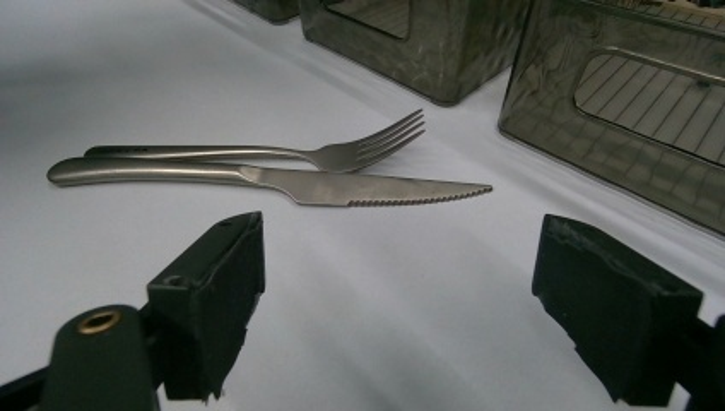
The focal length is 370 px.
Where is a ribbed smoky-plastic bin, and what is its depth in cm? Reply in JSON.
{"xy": [614, 100], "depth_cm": 22.8}
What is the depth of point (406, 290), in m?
0.15
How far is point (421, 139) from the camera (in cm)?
21.0
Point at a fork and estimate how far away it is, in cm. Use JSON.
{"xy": [342, 158], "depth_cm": 19.8}
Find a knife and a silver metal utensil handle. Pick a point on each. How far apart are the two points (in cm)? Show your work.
Knife: at (313, 187), depth ≈ 18.9 cm
Silver metal utensil handle: at (86, 170), depth ≈ 19.8 cm
Gap in the image plane ≈ 12.4 cm
Depth gap = 19.8 - 18.9 = 0.9 cm
Distance = sqrt(gap in the image plane^2 + depth gap^2) = sqrt(12.4^2 + 0.9^2) = 12.4 cm
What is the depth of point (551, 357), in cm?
12.9
